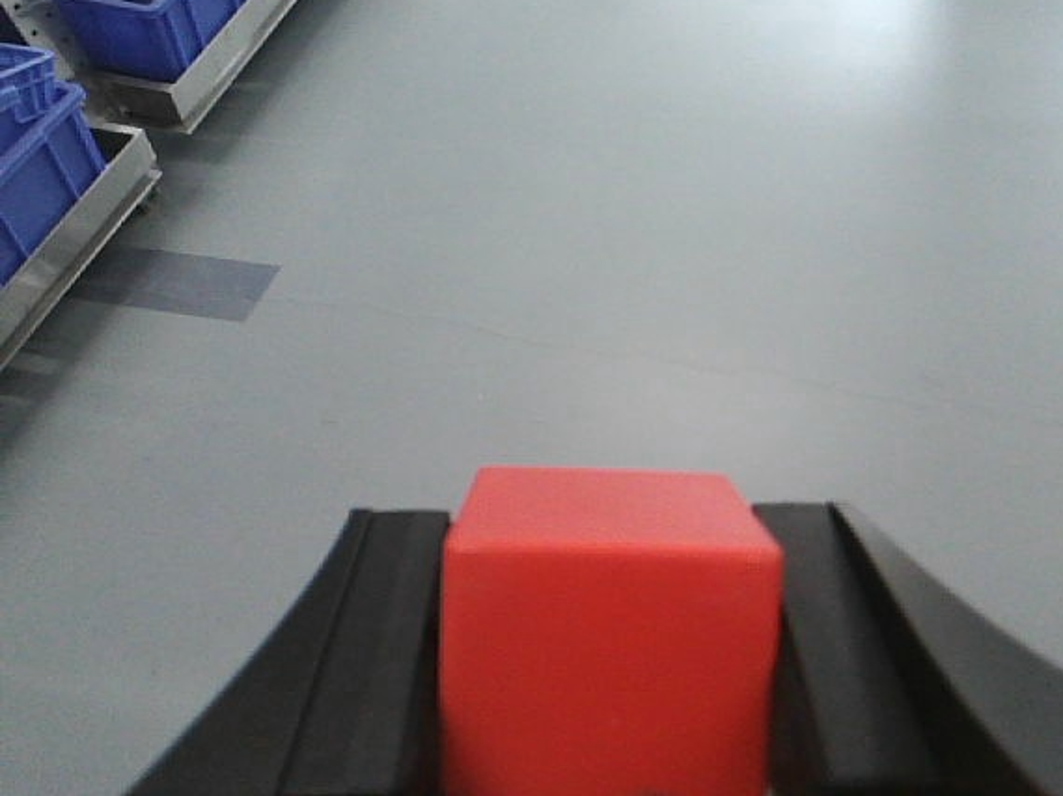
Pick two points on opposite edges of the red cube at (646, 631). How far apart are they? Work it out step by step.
Real size ≈ 3.5 cm
Edges: (441, 631), (780, 631)
Size in pixels = 780 − 441 = 339 px
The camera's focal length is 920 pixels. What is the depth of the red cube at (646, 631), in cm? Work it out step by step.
Distance from the camera = focal length × real size / size in pixels = 920 × 3.5 / 339 = 9.5 cm
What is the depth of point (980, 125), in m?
1.769
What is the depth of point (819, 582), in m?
0.102
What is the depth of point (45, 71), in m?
1.338
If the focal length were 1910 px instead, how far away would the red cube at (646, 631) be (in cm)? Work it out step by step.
Distance from the camera = focal length × real size / size in pixels = 1910 × 3.5 / 339 = 19.7 cm
